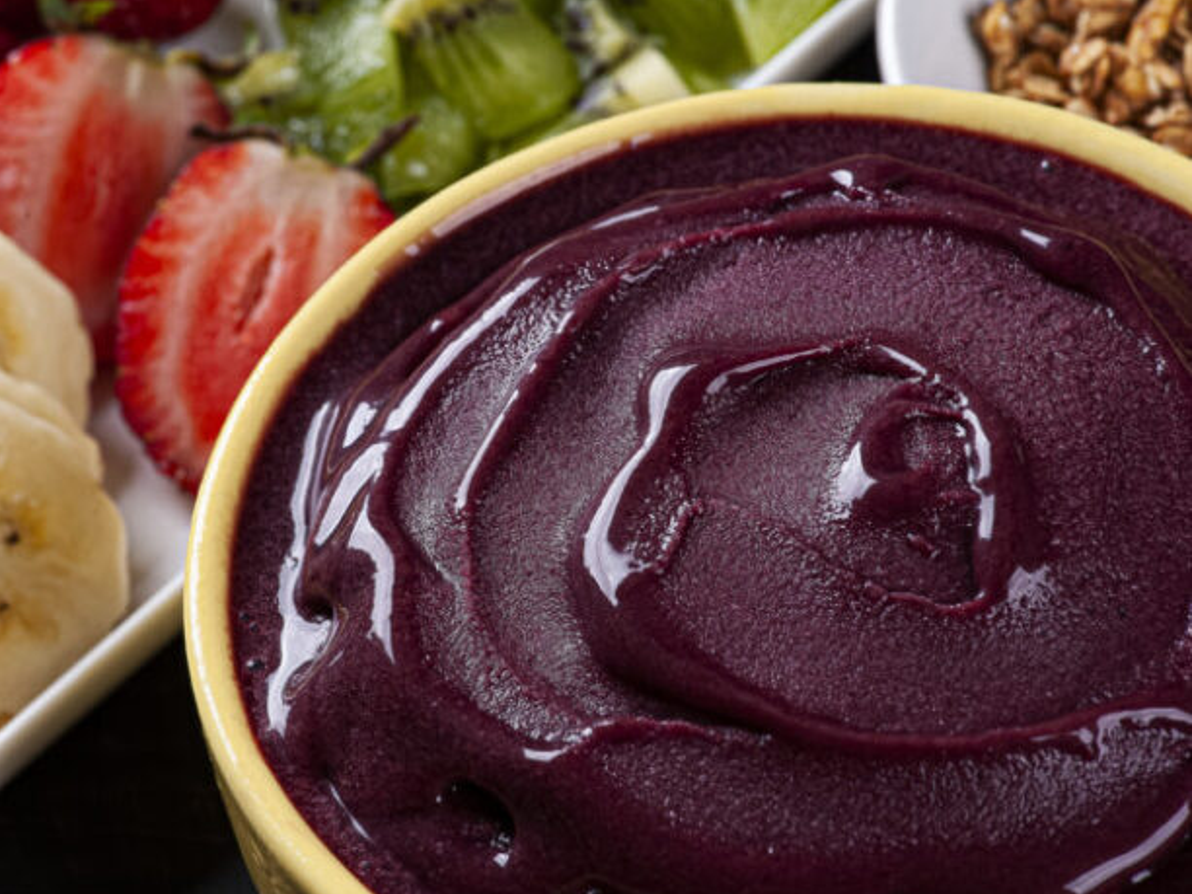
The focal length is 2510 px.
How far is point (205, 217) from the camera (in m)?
0.259
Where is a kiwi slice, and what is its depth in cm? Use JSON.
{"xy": [482, 43], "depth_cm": 27.4}
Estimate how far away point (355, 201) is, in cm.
26.1
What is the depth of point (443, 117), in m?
0.276
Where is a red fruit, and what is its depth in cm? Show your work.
Position in the image: (228, 285)
Endpoints: (139, 433), (306, 156)
Span in the image = sqrt((306 - 139)^2 + (433 - 156)^2) = 323 px
Real span: about 3.3 cm
Distance from the camera = focal length * real span / span in the image = 2510 * 3.3 / 323 = 25.6 cm
